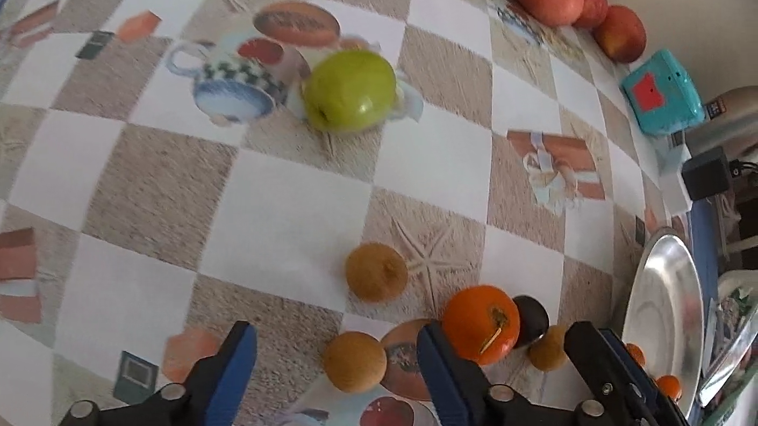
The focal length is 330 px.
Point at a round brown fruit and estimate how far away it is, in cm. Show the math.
Pixel: (377, 275)
Opposite edges: (346, 278), (406, 266)
Size in the image = sqrt((406 - 346)^2 + (278 - 266)^2) = 61 px
Real size ≈ 2.4 cm
Depth = focal length * real size / size in the image = 330 * 2.4 / 61 = 13.0 cm
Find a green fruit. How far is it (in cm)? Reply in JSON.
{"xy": [350, 93], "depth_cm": 12.9}
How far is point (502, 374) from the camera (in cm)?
15.0
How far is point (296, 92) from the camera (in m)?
0.159
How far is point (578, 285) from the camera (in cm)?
17.0
